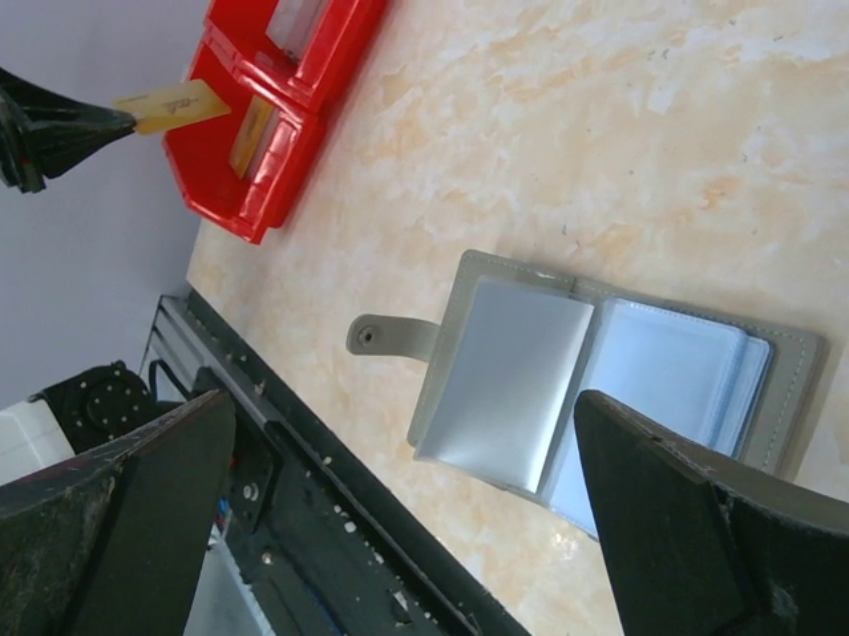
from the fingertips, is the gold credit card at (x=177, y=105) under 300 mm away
No
